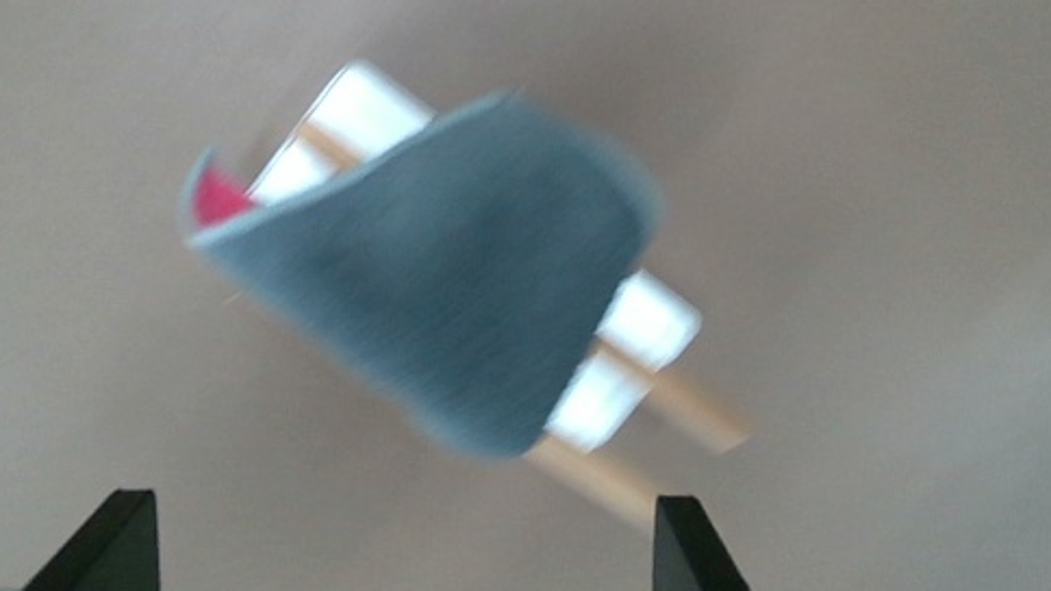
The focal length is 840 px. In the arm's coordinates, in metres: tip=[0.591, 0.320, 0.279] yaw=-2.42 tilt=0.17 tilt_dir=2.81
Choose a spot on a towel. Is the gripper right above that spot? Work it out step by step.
Towel: pixel (448, 281)
Spot straight below the gripper: (401, 278)
Offset right in the picture ~ 0.017 m
Offset up in the picture ~ -0.002 m
Picture right, in the arm's axes = (cos(yaw), sin(yaw)) = (cos(-2.42), sin(-2.42)) = (-0.751, -0.661)
Picture up, in the arm's axes = (-sin(yaw), cos(yaw)) = (0.661, -0.751)
Move = offset right * picture right + offset up * picture up = 0.017 * (-0.751, -0.661) + (-0.002) * (0.661, -0.751) = (-0.014, -0.010) m
New position = tip + move = (0.591, 0.320) + (-0.014, -0.010) = (0.577, 0.310) m
Length of the move = sqrt((-0.014)**2 + (-0.010)**2) = 0.017 m
Lined up (within 0.02 m)? 0.017 < 0.02, so yes
